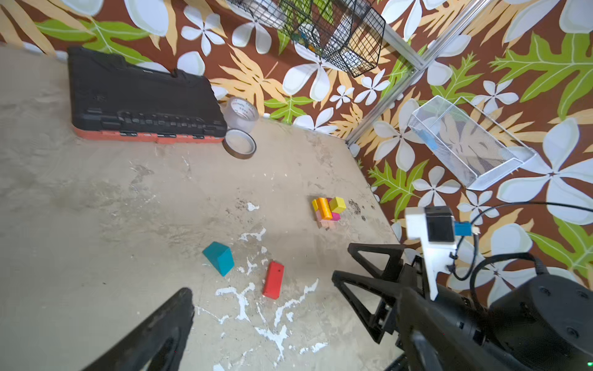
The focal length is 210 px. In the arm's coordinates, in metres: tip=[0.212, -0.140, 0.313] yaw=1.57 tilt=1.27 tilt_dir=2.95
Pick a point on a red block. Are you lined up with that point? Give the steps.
Red block: pixel (272, 285)
Where the gripper would land if lowered straight down: (174, 363)
Gap right in the image ≈ 0.133 m
Gap up in the image ≈ 0.112 m
Image right, in the arm's axes = (cos(yaw), sin(yaw)) = (cos(1.57), sin(1.57)) = (0.001, 1.000)
Image up, in the arm's axes = (-sin(yaw), cos(yaw)) = (-1.000, 0.001)
Move = gap right · image right + gap up · image up = 0.133 · (0.001, 1.000) + 0.112 · (-1.000, 0.001) = (-0.112, 0.133) m
Goal = tip + move = (0.212, -0.140) + (-0.112, 0.133) = (0.100, -0.007) m
Distance to move = √((-0.112)² + 0.133²) = 0.174 m
Lined up (within 0.02 m)? 0.174 ≥ 0.02, so no
